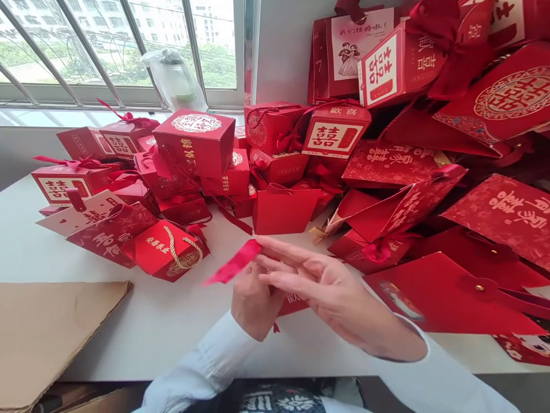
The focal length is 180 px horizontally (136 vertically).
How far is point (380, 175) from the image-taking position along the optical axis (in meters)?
0.36

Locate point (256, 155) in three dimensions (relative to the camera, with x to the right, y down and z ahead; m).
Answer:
(-0.041, -0.146, 0.391)

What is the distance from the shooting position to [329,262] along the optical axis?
173mm

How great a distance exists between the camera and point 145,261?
256 mm

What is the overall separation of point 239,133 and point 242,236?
0.31m

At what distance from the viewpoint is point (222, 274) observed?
17.8 cm

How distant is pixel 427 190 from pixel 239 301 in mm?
315

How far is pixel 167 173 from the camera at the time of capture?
0.24 meters

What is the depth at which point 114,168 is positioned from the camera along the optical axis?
38.4cm

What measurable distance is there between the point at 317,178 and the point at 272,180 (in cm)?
11.0

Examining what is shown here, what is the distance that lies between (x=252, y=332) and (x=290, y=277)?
4.10 inches

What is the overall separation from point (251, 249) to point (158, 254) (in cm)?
17.3

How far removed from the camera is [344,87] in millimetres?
319

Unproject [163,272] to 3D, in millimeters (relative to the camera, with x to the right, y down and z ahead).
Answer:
(-174, 135, 262)

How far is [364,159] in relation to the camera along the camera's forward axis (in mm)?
378

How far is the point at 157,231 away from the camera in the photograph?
29.3 cm

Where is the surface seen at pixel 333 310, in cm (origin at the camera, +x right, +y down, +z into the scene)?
(4.3, 10.3, 14.1)

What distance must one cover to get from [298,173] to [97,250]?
418mm
